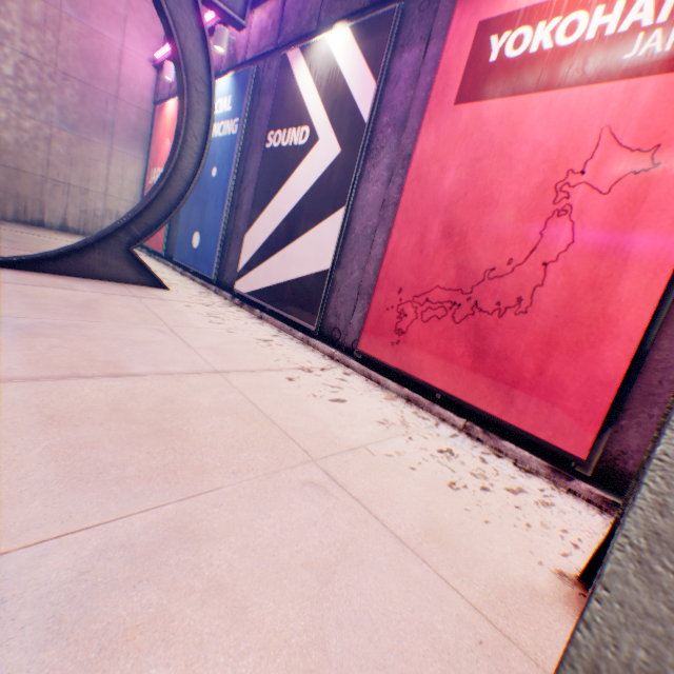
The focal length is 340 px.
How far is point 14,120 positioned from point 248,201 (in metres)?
8.40

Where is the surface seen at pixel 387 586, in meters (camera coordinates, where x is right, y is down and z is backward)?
(0.22, 1.10, -1.50)

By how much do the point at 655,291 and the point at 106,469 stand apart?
147 inches

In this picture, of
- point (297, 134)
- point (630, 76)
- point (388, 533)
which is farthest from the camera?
point (297, 134)

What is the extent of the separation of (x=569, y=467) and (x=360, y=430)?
185 cm

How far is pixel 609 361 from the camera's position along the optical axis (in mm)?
2656

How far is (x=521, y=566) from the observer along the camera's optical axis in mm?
1833

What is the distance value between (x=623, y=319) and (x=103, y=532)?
11.6ft

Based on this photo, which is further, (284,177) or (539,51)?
(284,177)

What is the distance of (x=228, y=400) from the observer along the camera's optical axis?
2.78 metres

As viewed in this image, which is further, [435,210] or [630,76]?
[435,210]

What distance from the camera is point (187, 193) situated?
20.1 feet

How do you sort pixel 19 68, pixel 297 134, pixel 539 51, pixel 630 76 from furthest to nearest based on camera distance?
pixel 19 68 > pixel 297 134 > pixel 539 51 > pixel 630 76

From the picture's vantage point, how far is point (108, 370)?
9.02 feet

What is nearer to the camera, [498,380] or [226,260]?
[498,380]

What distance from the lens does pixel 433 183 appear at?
380 cm

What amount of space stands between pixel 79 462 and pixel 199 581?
94 centimetres

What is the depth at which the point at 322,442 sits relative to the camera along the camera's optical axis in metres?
2.53

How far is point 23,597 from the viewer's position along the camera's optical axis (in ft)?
3.61

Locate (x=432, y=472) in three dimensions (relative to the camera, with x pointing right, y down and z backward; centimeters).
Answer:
(72, 102, -253)

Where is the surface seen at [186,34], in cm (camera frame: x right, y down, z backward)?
(-242, -487, -543)

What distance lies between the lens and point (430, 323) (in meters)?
3.76

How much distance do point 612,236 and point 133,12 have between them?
14694 millimetres
